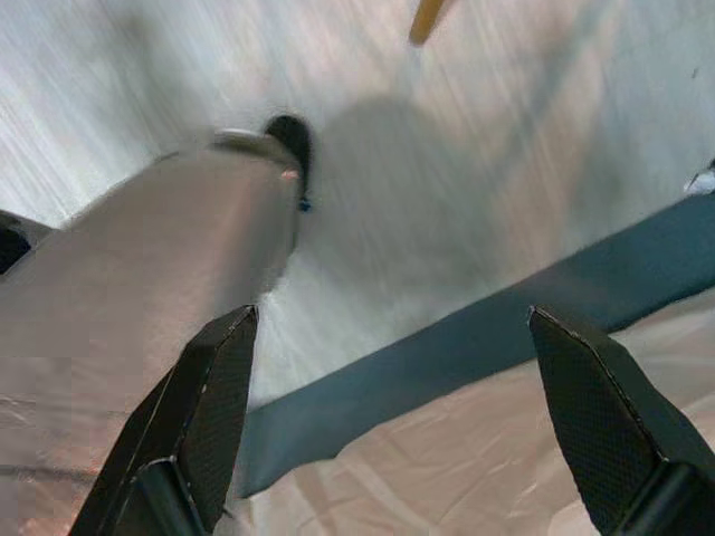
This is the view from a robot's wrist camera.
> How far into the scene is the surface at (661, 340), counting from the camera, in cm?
Estimated at 44.4 cm.
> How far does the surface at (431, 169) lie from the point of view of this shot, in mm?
It's roughly 633 mm from the lens.
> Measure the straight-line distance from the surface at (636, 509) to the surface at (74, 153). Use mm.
The distance is about 738 mm.
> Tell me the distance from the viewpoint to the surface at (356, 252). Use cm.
66.6 cm or so.
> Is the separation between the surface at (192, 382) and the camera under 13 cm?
yep
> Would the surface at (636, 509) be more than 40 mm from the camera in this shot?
yep
